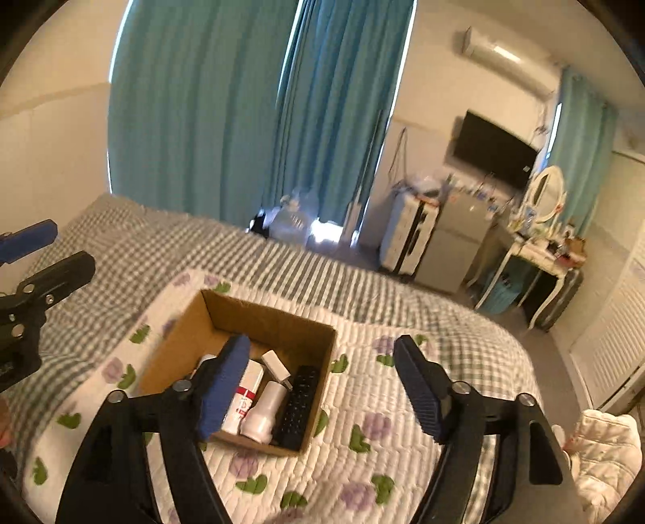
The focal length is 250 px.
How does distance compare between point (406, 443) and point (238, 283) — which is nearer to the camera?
point (406, 443)

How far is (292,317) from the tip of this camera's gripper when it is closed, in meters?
0.228

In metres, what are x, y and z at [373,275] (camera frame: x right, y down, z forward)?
(0.130, 0.011, 0.622)

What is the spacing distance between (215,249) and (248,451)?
0.444 meters

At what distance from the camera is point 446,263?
5.675 feet

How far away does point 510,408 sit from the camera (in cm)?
6.2

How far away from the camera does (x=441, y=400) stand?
7.0 centimetres

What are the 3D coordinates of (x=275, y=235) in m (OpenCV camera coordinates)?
(-0.323, -0.249, 1.700)

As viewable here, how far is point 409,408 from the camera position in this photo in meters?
0.321

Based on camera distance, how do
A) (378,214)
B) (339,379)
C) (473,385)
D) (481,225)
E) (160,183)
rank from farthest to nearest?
(378,214), (481,225), (160,183), (339,379), (473,385)

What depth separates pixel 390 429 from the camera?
0.966 feet

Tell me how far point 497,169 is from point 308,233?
163.3cm

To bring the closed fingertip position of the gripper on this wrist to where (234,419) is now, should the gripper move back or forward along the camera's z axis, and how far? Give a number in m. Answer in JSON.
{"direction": "forward", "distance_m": 0.160}

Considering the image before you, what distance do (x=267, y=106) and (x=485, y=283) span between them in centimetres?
234.2

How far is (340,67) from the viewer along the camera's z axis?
1.576 metres

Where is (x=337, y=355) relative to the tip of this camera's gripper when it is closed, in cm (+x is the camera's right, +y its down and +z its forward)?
(2.6, 11.6, 30.3)

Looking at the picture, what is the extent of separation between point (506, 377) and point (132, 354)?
63.5cm

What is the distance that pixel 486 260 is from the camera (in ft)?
5.959

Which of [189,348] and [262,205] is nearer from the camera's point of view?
[189,348]

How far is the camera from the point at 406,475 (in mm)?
221

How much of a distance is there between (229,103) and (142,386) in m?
1.606

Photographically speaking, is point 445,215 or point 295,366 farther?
point 445,215

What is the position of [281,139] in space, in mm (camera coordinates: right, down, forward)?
(-365, -1177, 1981)

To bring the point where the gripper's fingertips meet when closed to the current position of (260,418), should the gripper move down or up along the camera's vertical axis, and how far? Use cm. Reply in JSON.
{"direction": "down", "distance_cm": 16.8}

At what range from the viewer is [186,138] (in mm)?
1040

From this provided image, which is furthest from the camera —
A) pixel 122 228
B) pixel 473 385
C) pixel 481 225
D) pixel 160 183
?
pixel 481 225

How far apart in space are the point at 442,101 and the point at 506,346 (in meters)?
1.948
